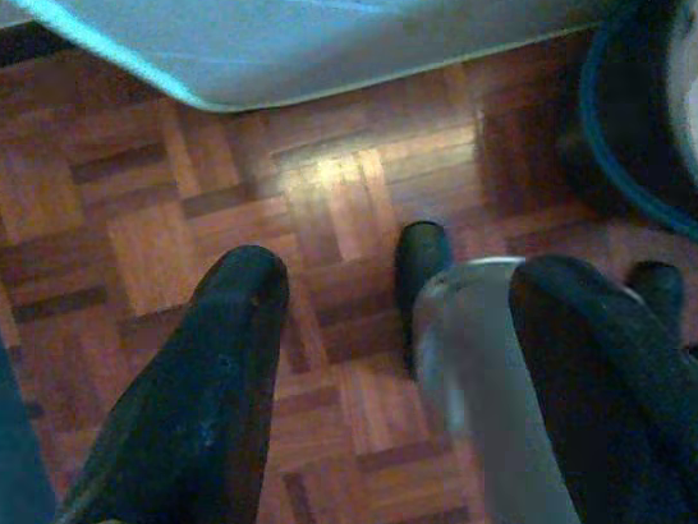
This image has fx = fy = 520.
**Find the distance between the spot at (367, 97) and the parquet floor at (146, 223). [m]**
0.311

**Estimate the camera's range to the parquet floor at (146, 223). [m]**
0.648

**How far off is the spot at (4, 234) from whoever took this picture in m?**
0.659

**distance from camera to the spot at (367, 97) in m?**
0.613

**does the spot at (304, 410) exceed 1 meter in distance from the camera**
No

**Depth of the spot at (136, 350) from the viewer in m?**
0.674

